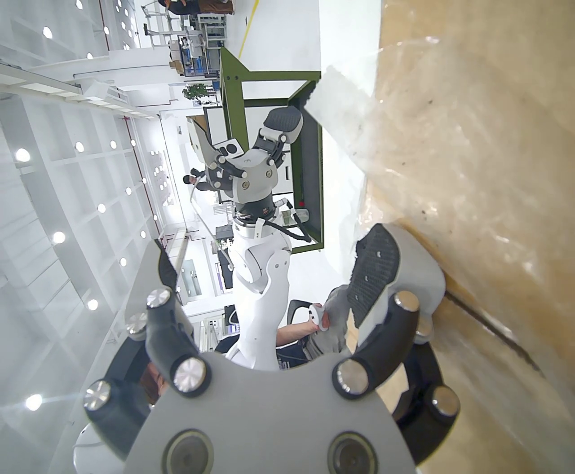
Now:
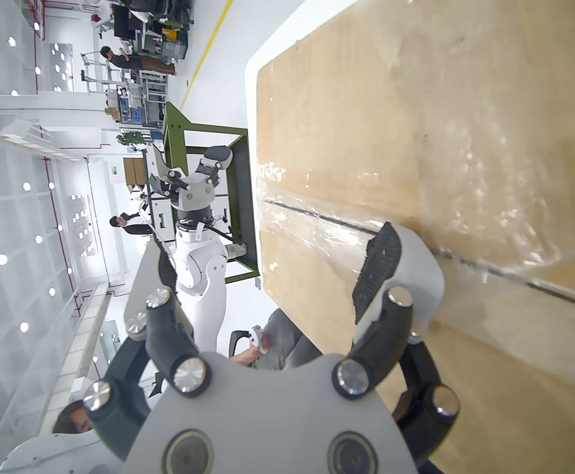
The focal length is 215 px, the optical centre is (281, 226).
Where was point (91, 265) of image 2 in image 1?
[172, 213]
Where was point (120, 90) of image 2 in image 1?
[181, 41]
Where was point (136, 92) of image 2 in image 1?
[196, 40]
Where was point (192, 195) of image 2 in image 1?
[249, 183]
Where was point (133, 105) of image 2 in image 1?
[195, 55]
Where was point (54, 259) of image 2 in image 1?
[142, 207]
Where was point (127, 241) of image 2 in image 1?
[198, 195]
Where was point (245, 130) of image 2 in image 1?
[313, 74]
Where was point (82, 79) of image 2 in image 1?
[146, 33]
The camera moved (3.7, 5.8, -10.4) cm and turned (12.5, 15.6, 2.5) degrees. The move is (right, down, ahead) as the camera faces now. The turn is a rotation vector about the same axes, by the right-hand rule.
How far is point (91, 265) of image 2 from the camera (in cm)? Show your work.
Same point in image 1: (172, 213)
Lens distortion: too large to triangulate
Depth by eye ~ 551.9 cm
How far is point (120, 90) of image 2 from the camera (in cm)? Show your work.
Same point in image 1: (181, 41)
Lens distortion: too large to triangulate
Depth by eye ~ 423.9 cm
